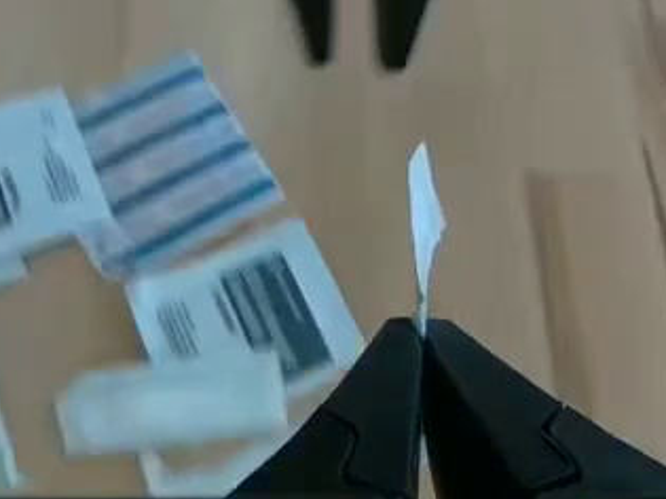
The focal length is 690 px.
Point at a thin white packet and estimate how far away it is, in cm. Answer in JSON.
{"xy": [134, 409], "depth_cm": 18.5}
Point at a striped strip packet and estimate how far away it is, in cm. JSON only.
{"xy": [187, 178], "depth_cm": 21.3}
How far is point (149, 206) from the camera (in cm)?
20.8
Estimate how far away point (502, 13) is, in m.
0.248
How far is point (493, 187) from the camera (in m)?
0.223
